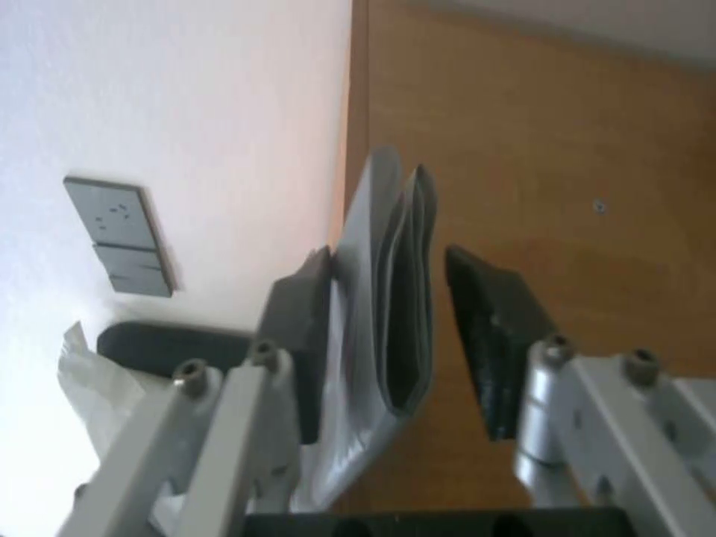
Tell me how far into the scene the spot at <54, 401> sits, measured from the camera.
79.3 cm
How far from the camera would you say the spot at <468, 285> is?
12.0 cm
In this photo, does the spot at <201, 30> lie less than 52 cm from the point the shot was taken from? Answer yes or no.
yes
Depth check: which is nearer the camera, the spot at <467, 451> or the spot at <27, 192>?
the spot at <467, 451>
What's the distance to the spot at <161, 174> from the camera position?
43.1 cm
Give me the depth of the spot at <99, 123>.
39.0 cm
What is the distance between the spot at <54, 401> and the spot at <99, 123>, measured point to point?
65.4 cm
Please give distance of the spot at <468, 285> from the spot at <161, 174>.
42.2 cm
